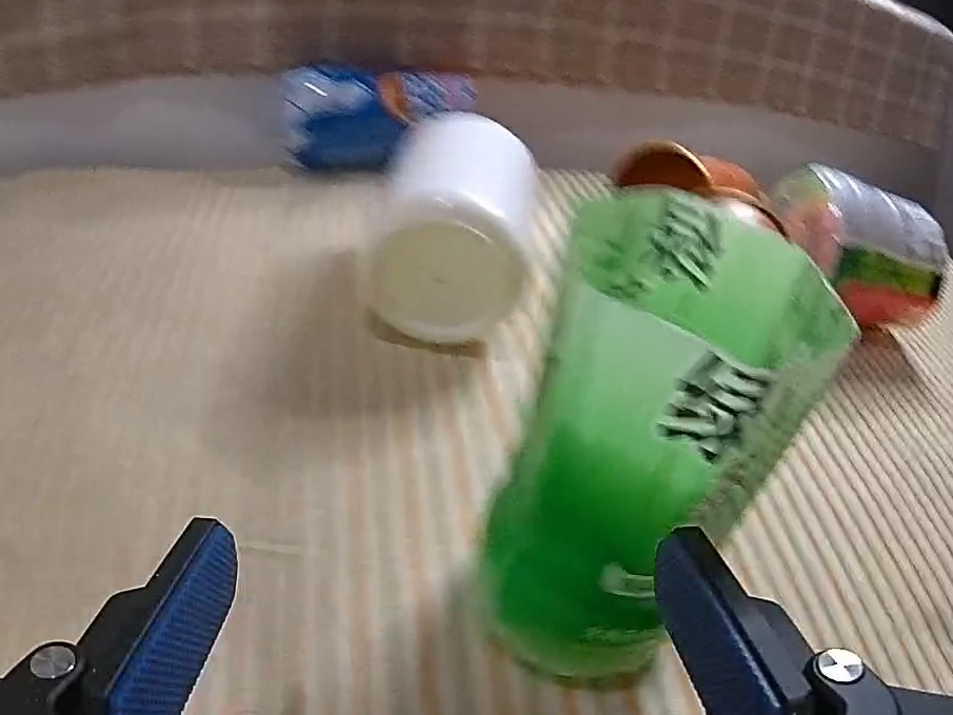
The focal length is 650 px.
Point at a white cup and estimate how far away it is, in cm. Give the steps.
Pixel: (444, 267)
Opposite edges: (384, 206), (528, 253)
Apparent size = √((528 − 384)² + (253 − 206)²) = 151 px
Real size ≈ 5.8 cm
Depth = focal length × real size ÷ apparent size = 650 × 5.8 ÷ 151 = 25.0 cm
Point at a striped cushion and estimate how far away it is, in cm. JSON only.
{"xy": [64, 363], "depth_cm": 24.5}
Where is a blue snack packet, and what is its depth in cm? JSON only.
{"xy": [344, 120], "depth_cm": 37.8}
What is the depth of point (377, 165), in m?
0.410
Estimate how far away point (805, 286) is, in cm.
12.7
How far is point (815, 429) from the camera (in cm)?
26.3
